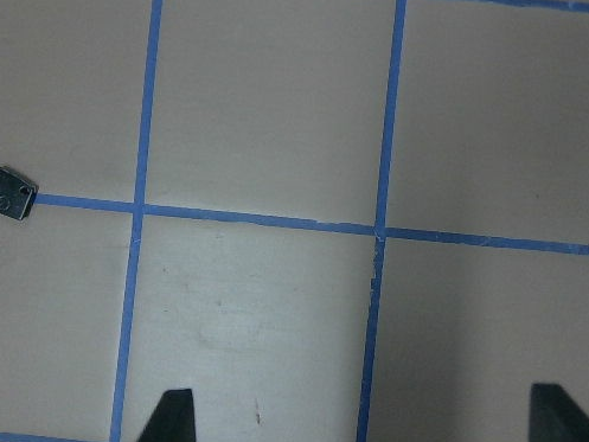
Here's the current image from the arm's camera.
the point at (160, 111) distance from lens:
54.6 cm
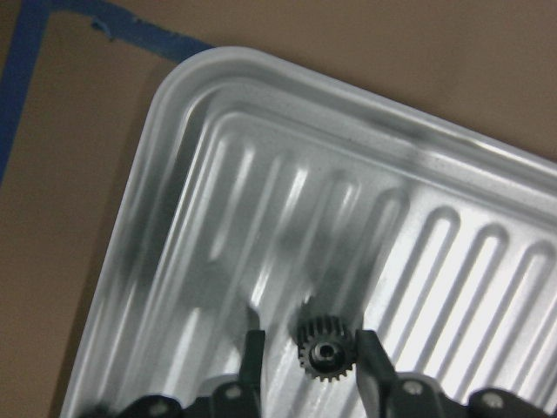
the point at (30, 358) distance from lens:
16.1 cm
